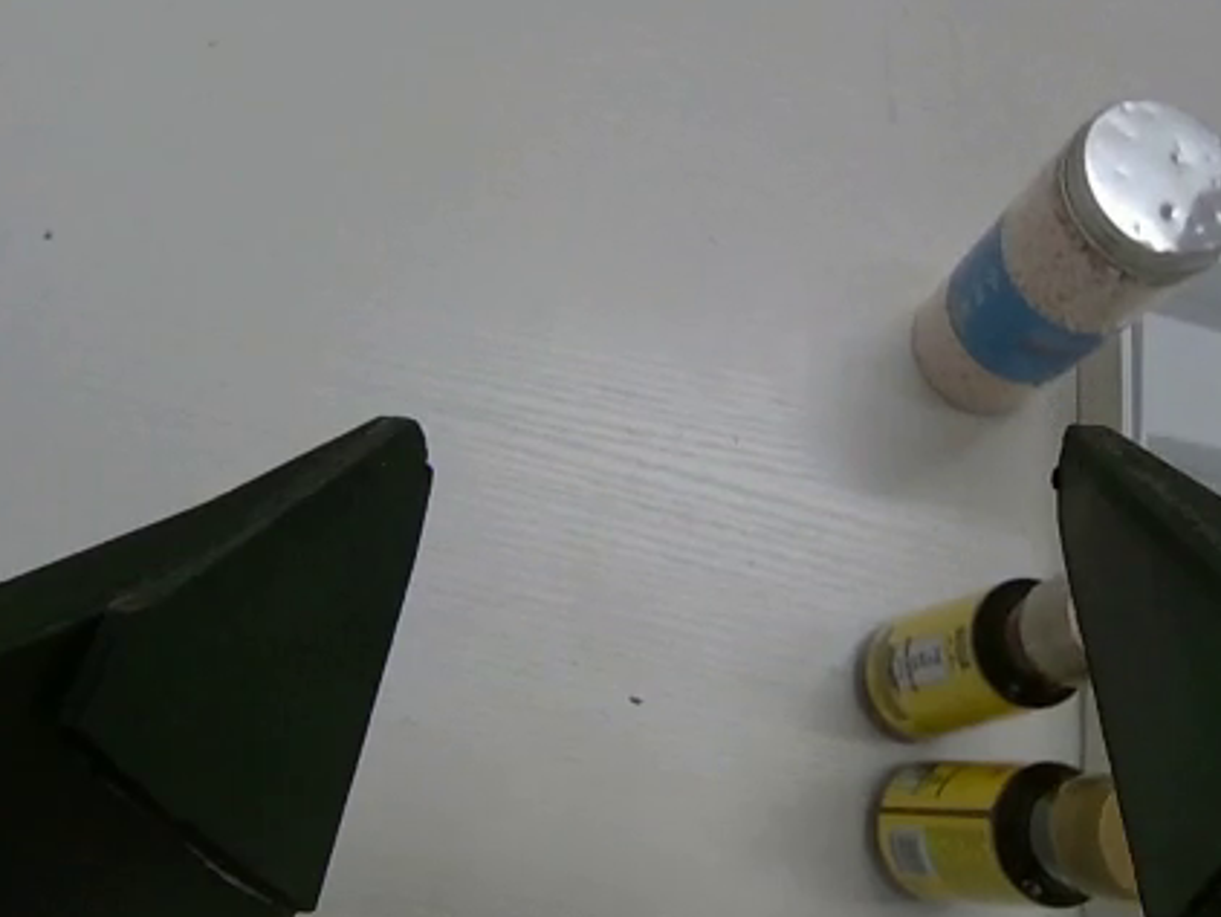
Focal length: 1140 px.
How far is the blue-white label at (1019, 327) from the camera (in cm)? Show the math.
Physical size ≈ 5.4 cm
Edge pixels: (961, 263), (1060, 373)
Apparent size = √((1060 − 961)² + (373 − 263)²) = 148 px
Depth = focal length × physical size / apparent size = 1140 × 5.4 / 148 = 41.6 cm
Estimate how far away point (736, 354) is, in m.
0.452
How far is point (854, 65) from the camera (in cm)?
52.1
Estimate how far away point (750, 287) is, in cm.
46.4
